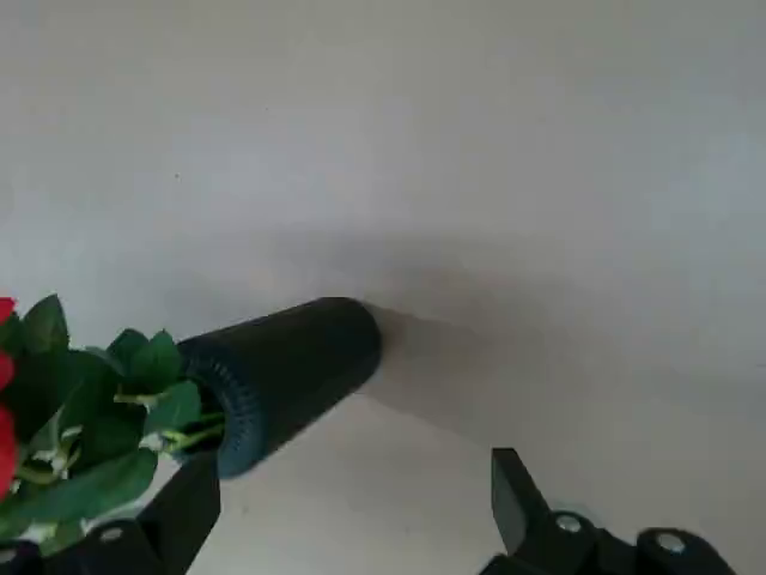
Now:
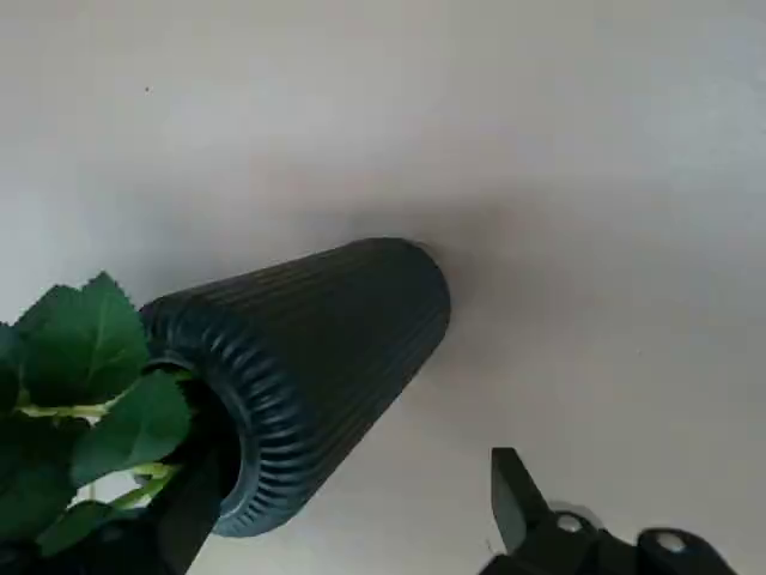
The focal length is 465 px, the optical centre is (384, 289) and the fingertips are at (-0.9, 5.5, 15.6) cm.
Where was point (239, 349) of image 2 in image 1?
[229, 369]
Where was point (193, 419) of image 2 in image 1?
[202, 408]
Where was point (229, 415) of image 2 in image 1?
[221, 406]
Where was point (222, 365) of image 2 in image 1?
[219, 379]
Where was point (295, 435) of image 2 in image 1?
[257, 421]
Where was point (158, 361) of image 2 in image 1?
[185, 374]
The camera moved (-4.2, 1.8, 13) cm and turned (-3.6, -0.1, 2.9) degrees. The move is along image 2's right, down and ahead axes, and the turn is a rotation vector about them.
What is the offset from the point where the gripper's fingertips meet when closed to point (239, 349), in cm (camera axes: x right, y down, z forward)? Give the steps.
Match in image 1: (229, 369)
Lens distortion: small
Without the rotation = (229, 369) rotated by (3.6, 0.1, -2.9) degrees = (235, 347)
Shift in x = 235 - 239 = -4 px, too small to triangulate
Estimated depth ≈ 14.5 cm
Right of the camera = (x - centre x) × depth / focal length = (239 - 384) × 14.5 / 465 = -4.5 cm
Down from the camera = (y - centre y) × depth / focal length = (349 - 289) × 14.5 / 465 = 1.9 cm
From the fingertips = (right, down, depth) - fingertips = (-4.5, 1.9, 14.5) - (-0.9, 5.5, 15.6) = (-3.6, -3.6, -1.1) cm
Would closing now pinch that exact spot? no
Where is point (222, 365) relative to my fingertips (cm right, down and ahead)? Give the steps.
Match in image 1: (219, 379)
Lens distortion: small
Without the rotation = (219, 379) rotated by (3.6, 0.1, -2.9) degrees = (226, 357)
Shift in y = 357 - 365 = -8 px, too small to triangulate
Estimated depth ≈ 14.4 cm
Right of the camera = (x - centre x) × depth / focal length = (222 - 384) × 14.4 / 465 = -5.0 cm
Down from the camera = (y - centre y) × depth / focal length = (365 - 289) × 14.4 / 465 = 2.4 cm
From the fingertips = (right, down, depth) - fingertips = (-5.0, 2.4, 14.4) - (-0.9, 5.5, 15.6) = (-4.1, -3.1, -1.2) cm
Would closing now pinch that exact spot? no
